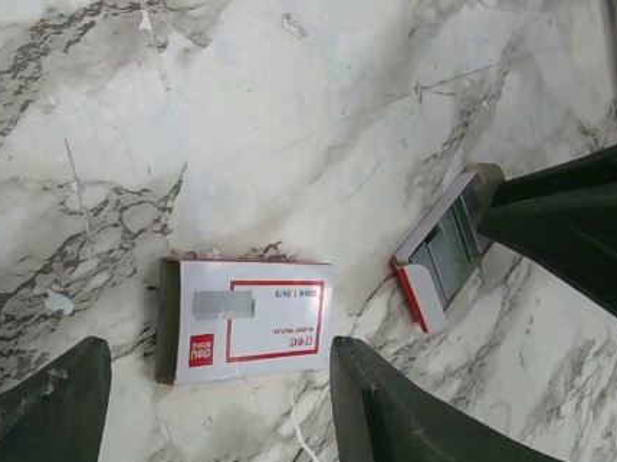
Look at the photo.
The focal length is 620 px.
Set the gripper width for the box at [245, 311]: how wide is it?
0.038m
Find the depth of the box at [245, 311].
0.205m
